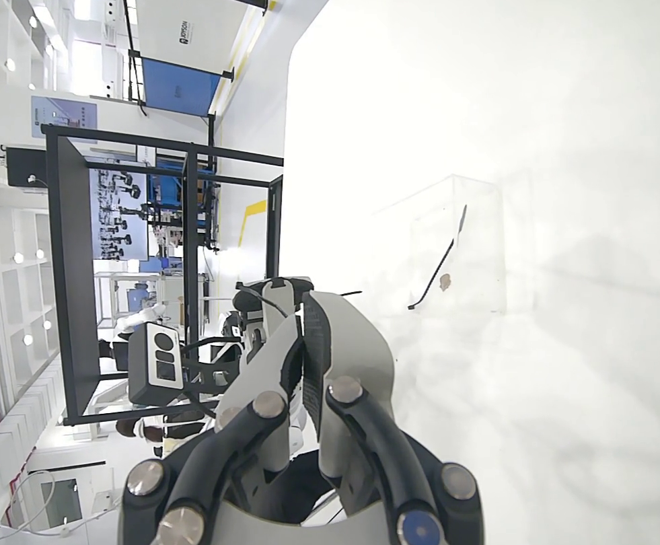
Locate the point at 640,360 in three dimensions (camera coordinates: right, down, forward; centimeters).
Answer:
(15.3, 4.4, 15.7)

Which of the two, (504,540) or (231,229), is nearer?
(504,540)

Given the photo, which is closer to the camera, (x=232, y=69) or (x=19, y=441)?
(x=19, y=441)

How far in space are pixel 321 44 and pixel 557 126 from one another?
0.44 meters

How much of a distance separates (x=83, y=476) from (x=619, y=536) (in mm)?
5002

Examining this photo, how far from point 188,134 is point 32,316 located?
10.393ft

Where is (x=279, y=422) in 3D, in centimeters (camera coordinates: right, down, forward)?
(-1.3, 3.8, 7.8)

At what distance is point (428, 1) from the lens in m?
0.31

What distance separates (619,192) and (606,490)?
0.16 m

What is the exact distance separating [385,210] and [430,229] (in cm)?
7.2

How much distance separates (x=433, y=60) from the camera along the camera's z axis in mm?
299

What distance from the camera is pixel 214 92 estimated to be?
4.23 meters

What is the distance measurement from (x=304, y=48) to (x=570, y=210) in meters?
0.55

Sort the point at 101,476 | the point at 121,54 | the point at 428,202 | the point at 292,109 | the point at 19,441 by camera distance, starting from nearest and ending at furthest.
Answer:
the point at 428,202
the point at 292,109
the point at 19,441
the point at 101,476
the point at 121,54

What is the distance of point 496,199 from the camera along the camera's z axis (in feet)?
0.77

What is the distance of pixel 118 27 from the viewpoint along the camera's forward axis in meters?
3.80

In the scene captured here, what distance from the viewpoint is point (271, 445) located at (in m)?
0.08

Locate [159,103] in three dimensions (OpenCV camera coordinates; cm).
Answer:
(-230.2, -221.4, 429.4)

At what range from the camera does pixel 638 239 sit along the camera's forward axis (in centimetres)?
16.2

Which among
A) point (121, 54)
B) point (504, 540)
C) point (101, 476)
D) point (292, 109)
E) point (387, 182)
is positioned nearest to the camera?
point (504, 540)

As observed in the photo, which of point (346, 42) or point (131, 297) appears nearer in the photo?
point (346, 42)

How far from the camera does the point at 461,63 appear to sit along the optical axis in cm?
27.0

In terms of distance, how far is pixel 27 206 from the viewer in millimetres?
3630
